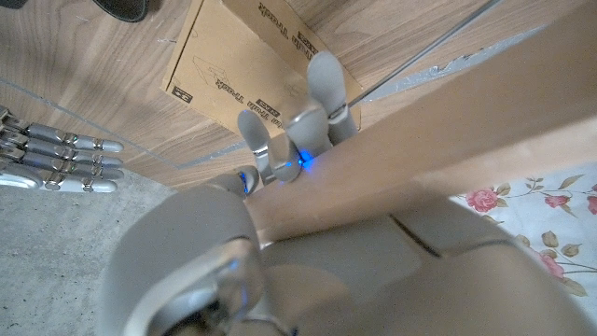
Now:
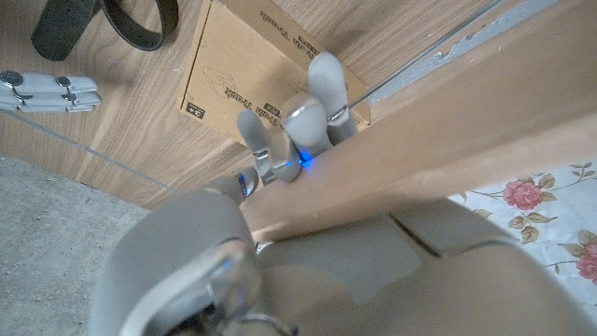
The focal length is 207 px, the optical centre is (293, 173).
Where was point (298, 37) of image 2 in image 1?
[297, 34]
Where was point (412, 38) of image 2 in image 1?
[413, 49]
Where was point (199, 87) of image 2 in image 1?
[187, 74]
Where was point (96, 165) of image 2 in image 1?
[67, 122]
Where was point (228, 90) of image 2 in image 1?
[219, 81]
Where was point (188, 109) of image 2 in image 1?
[175, 93]
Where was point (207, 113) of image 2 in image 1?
[195, 99]
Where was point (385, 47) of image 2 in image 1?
[385, 53]
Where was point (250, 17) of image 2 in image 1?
[248, 13]
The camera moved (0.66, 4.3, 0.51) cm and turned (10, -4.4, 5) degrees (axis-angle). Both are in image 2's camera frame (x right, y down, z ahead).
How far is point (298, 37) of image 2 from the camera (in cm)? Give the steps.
Match in image 1: (297, 34)
Lens distortion: small, but non-square pixels can throw off triangulation
Estimated depth ≈ 22.4 cm
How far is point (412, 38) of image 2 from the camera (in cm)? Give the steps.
Match in image 1: (413, 49)
Lens distortion: small, but non-square pixels can throw off triangulation
Estimated depth ≈ 23.7 cm
